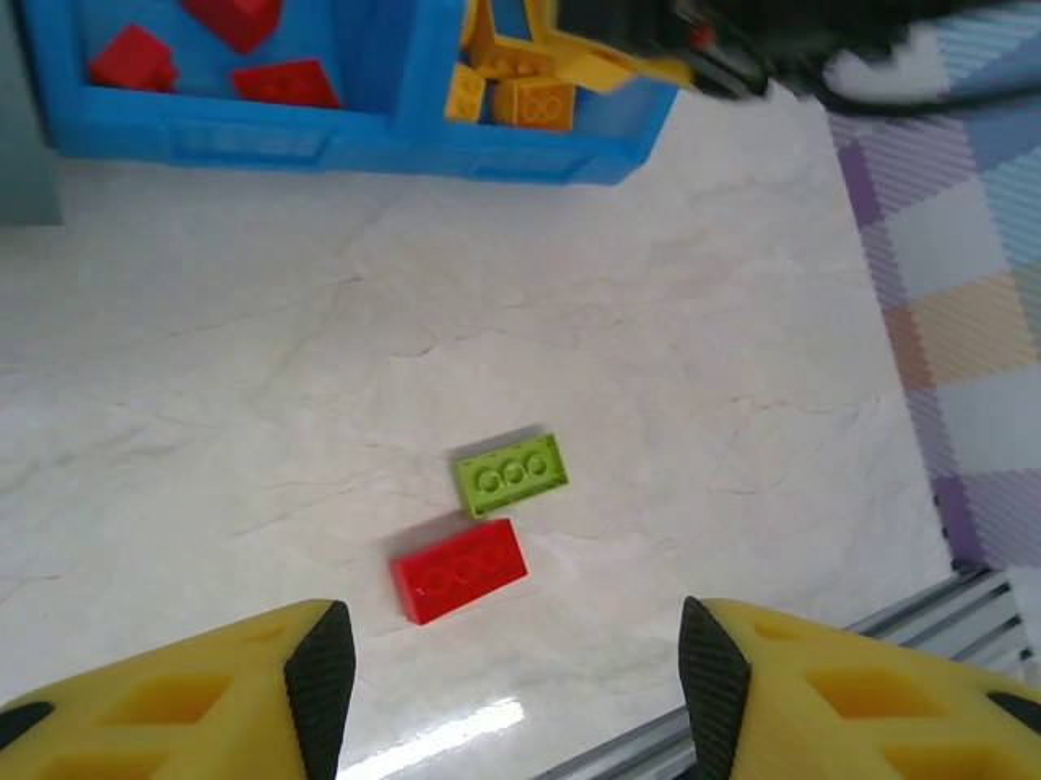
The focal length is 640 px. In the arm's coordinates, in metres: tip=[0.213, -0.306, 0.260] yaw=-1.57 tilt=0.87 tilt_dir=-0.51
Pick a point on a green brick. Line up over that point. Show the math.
Green brick: at (500, 478)
Where the gripper would land: (256, 593)
Offset right in the image ≈ 0.118 m
Offset up in the image ≈ 0.058 m
Image right, in the arm's axes = (cos(yaw), sin(yaw)) = (cos(-1.57), sin(-1.57)) = (0.001, -1.000)
Image up, in the arm's axes = (-sin(yaw), cos(yaw)) = (1.000, 0.001)
Move = offset right × image right + offset up × image up = 0.118 × (0.001, -1.000) + 0.058 × (1.000, 0.001) = (0.058, -0.118) m
Target = tip + move = (0.213, -0.306) + (0.058, -0.118) = (0.271, -0.424) m
Distance to move = √(0.058² + (-0.118)²) = 0.131 m
Lined up before moving (within 0.02 m)? 0.131 ≥ 0.02, so no
